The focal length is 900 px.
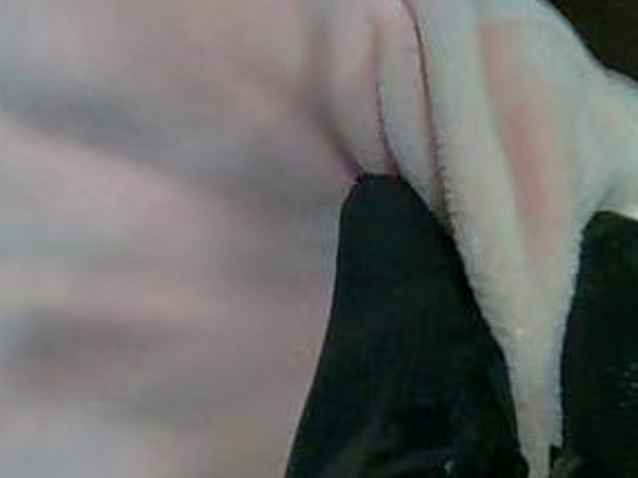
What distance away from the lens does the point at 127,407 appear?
119 millimetres

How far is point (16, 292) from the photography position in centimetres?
12.4

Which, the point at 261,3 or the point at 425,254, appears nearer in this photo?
the point at 425,254

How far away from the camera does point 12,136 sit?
0.120 m

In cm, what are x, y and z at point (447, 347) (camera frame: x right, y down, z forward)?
(0.9, 0.8, 6.4)

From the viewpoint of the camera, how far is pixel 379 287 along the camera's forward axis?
0.070 m

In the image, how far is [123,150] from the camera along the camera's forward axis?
115 mm

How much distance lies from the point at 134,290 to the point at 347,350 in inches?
2.26

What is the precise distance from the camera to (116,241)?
0.119m

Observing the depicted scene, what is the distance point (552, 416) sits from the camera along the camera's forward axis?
67 mm

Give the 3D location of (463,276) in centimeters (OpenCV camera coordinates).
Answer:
(1.1, 0.3, 7.0)

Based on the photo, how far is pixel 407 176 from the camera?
0.084 metres

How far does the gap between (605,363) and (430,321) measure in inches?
0.51

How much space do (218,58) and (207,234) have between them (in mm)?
23

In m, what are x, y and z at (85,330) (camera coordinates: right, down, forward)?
(-0.029, 0.011, 0.121)

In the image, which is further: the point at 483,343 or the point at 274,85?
the point at 274,85

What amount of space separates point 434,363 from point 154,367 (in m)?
0.062

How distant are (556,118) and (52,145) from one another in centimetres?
6.7

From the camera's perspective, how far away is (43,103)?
0.382 feet

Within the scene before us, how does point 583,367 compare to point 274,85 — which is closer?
point 583,367

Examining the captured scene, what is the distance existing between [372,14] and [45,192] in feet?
0.173
